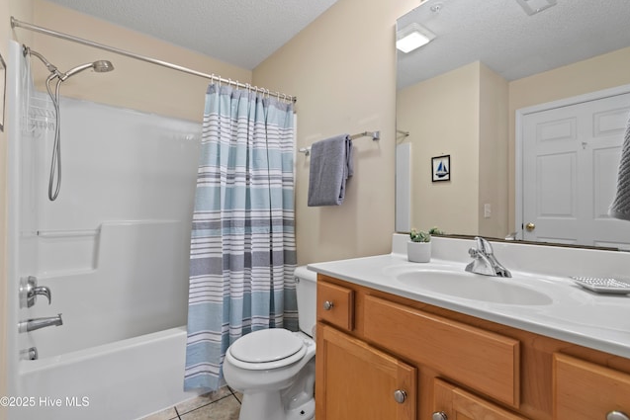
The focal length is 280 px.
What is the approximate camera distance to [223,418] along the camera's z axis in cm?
144

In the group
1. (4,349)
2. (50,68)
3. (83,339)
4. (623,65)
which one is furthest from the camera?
(83,339)

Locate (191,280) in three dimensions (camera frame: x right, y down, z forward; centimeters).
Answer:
(-69, 39, 159)

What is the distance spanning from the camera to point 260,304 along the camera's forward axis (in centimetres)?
180

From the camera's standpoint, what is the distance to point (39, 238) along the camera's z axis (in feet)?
5.32

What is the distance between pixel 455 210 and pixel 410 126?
1.48ft

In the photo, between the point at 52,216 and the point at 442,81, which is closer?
the point at 442,81

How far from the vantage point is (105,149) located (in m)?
1.86

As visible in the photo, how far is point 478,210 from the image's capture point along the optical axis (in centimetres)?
115

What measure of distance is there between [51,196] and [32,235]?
33cm

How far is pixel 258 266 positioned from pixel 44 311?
1194 mm

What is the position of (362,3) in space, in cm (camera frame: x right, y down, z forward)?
(26, -114, 156)

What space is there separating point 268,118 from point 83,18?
1366 millimetres

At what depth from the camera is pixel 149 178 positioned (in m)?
2.01

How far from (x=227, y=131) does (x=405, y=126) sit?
40.0 inches

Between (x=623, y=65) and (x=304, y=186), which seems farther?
(x=304, y=186)

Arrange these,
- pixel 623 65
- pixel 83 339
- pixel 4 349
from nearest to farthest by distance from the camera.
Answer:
pixel 623 65
pixel 4 349
pixel 83 339

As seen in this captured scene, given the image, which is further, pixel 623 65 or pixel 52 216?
pixel 52 216

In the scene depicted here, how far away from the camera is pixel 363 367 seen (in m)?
0.85

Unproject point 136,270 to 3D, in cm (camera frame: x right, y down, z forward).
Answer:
(-120, 41, 192)

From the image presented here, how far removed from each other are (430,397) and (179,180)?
6.68ft

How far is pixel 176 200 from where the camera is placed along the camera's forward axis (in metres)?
2.10

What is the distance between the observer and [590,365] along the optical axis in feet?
1.55
